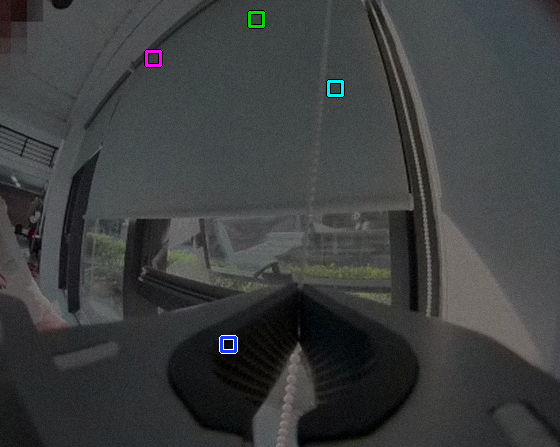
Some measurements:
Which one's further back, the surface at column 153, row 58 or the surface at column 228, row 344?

the surface at column 153, row 58

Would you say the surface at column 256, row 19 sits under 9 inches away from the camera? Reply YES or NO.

NO

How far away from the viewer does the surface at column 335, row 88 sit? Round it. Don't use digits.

thirteen inches

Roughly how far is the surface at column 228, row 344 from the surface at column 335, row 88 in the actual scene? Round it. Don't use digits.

seventeen inches

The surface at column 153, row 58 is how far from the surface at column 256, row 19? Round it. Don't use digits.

thirty-eight inches

